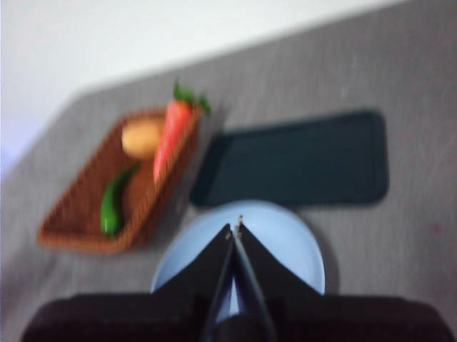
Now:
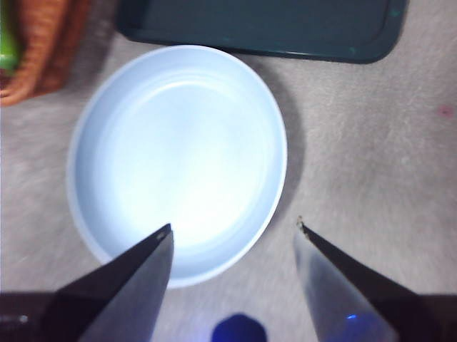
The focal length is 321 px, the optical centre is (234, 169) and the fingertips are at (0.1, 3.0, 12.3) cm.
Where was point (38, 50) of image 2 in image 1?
[138, 216]
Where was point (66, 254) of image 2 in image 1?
out of view
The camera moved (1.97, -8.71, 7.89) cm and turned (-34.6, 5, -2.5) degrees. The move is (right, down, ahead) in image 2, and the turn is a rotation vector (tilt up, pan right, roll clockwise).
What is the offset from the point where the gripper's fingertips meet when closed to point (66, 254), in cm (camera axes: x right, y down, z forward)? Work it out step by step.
Match in image 1: out of view, so can't triangulate
Estimated depth ≈ 31.7 cm
Right of the camera = (x - centre x) * depth / focal length = (66 - 234) * 31.7 / 321 = -16.6 cm
Down from the camera = (y - centre y) * depth / focal length = (254 - 169) * 31.7 / 321 = 8.4 cm
Offset = (right, down, depth) - fingertips = (-16.6, 8.4, 31.7) - (0.1, 3.0, 12.3) = (-16.7, 5.4, 19.4) cm
Would the fingertips close on that exact spot? no
